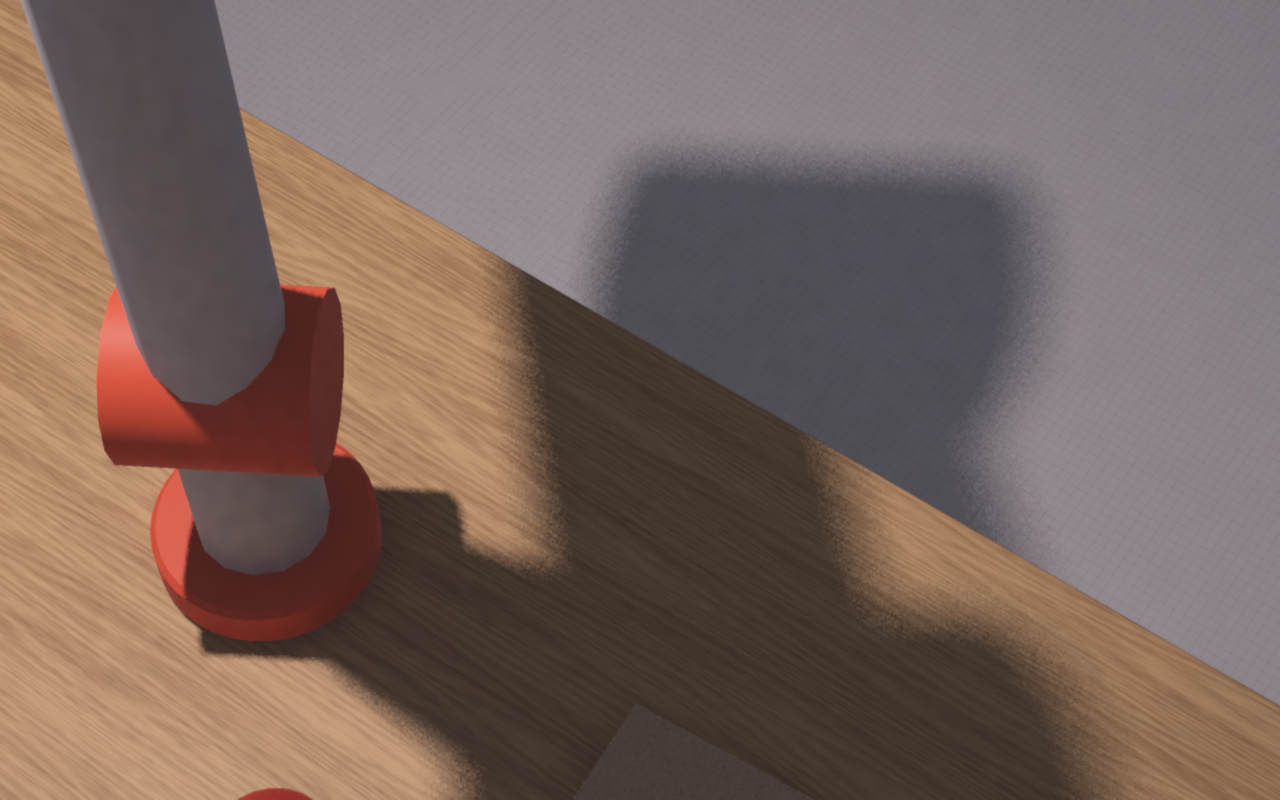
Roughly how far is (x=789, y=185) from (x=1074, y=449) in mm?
432

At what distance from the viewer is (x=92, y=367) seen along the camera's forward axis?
152.4 cm

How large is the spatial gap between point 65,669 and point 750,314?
3.568 feet

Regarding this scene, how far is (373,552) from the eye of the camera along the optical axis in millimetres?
1419

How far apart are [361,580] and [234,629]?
0.083 meters

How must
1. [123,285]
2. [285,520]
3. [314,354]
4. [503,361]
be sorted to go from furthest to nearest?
[503,361]
[285,520]
[314,354]
[123,285]

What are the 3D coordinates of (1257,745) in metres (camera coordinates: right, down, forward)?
(0.371, 0.208, 1.367)

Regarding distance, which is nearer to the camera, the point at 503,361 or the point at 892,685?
the point at 892,685

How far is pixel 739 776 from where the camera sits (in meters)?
1.332

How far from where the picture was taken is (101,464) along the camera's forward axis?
1.481m

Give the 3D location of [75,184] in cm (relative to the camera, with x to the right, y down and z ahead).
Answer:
(-40.0, -15.3, 161.2)

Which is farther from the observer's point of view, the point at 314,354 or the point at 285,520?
the point at 285,520

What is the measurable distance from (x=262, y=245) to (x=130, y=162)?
122 millimetres

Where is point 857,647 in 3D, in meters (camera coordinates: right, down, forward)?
(0.134, 0.153, 1.405)

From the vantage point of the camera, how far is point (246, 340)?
120.6 cm

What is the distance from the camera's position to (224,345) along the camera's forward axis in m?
1.198

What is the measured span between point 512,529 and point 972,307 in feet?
3.312

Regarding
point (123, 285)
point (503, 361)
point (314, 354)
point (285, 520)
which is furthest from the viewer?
point (503, 361)

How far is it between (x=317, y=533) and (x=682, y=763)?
26.6cm

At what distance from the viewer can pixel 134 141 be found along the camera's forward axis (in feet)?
3.450

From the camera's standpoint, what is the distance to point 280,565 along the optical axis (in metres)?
1.391

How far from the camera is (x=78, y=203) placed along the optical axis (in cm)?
160.3

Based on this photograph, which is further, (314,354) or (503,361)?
(503,361)
